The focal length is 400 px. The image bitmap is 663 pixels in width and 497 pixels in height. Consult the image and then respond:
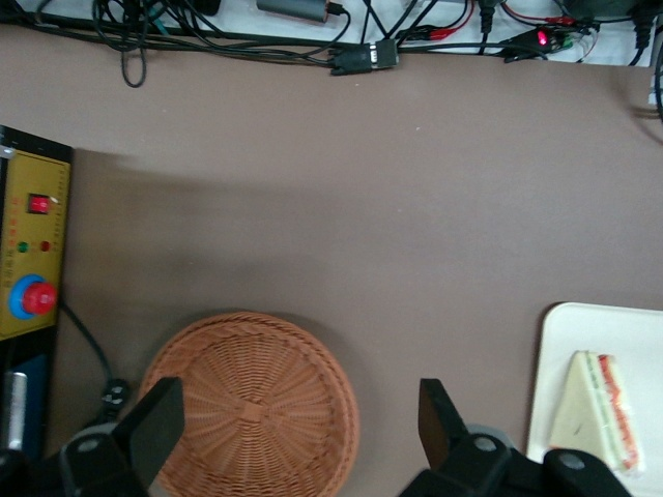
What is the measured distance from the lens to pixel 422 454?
0.564m

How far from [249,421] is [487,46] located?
604mm

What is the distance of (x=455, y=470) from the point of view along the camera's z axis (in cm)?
9.3

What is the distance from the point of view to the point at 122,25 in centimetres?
55.0

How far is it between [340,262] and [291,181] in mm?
131

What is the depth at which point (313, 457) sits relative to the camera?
0.557 meters

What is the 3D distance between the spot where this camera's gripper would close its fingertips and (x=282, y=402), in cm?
42.4

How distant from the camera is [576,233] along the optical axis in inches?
21.19

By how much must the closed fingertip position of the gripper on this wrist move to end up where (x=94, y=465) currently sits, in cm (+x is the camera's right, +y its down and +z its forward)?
(-4.6, -0.1, -6.7)

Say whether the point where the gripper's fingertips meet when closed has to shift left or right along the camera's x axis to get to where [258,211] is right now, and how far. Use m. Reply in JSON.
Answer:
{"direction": "left", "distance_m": 0.094}

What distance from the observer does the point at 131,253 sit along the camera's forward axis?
0.574 meters

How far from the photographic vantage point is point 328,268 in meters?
0.559

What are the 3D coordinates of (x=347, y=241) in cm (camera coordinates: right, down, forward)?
(1.8, -1.7, 55.6)

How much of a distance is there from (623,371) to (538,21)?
0.485 m

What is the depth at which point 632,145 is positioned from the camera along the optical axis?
529 millimetres

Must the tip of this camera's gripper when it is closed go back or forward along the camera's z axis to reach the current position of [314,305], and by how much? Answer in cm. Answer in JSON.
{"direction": "forward", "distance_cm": 39.8}

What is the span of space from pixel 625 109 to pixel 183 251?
628 millimetres

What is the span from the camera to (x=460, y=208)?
54.6cm

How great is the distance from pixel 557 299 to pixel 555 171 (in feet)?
0.569

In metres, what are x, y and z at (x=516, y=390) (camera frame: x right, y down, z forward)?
(0.252, 0.189, 0.552)

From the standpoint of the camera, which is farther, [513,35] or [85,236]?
[85,236]

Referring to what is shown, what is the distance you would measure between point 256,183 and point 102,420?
0.407 m

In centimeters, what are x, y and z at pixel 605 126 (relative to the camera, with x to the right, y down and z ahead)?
(36.1, -16.9, 53.1)

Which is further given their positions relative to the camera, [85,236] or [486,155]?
[85,236]
